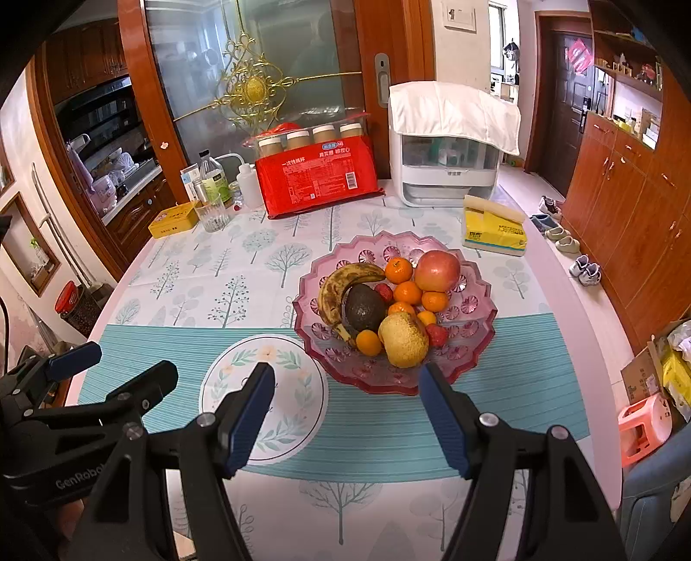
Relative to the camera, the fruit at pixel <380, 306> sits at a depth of 364 mm.
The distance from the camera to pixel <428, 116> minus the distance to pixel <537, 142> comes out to -1636 mm.
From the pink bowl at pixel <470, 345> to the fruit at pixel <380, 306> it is 135 mm.
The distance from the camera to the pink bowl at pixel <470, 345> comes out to 301 mm.
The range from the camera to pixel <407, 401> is 318 mm.
